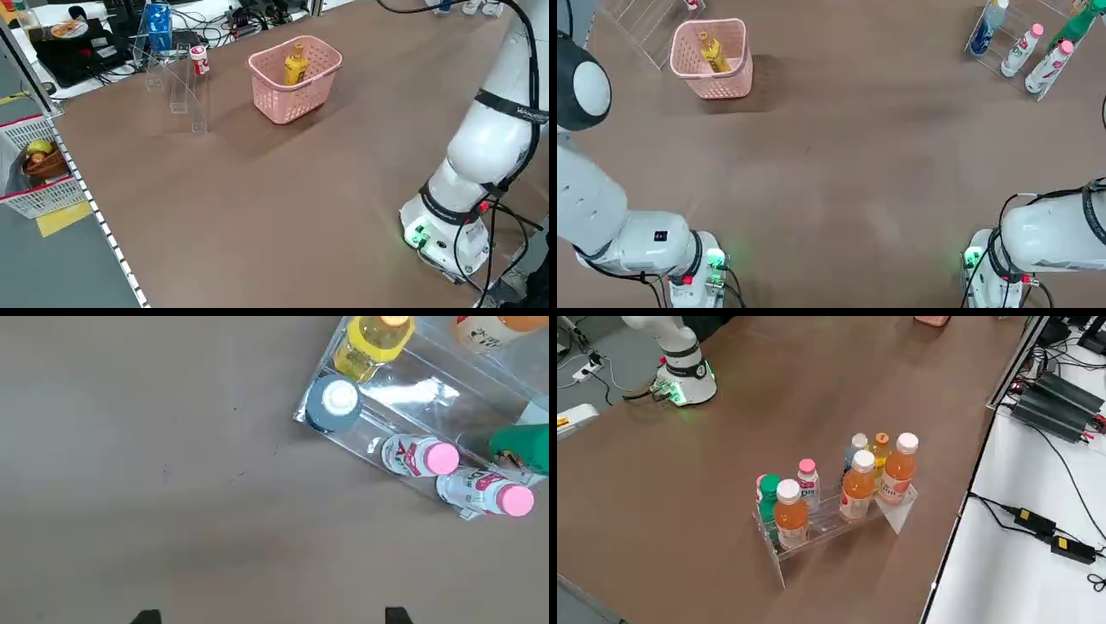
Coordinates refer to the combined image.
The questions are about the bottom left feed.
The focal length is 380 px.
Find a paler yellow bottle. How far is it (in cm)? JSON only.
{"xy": [377, 332], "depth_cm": 35.6}
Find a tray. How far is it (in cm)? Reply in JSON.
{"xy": [424, 393], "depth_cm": 57.9}
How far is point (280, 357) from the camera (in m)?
0.64
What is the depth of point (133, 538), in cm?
66.4
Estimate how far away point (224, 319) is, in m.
0.63
